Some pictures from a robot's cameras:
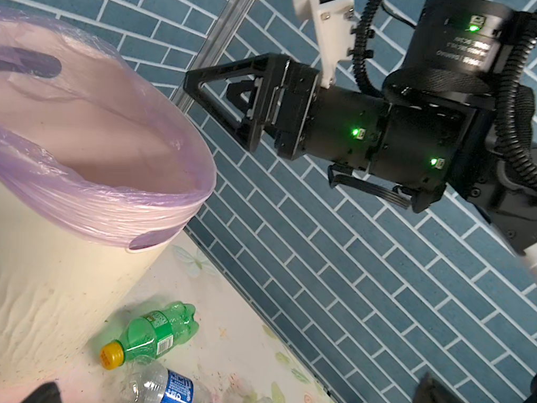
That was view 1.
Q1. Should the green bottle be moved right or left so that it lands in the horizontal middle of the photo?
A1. Right.

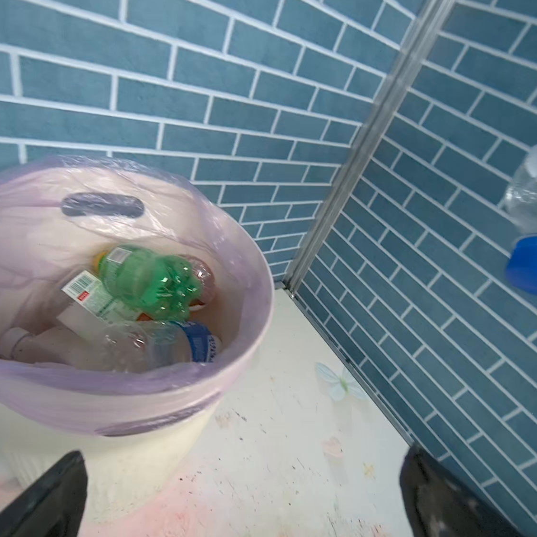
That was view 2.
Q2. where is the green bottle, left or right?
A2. Left.

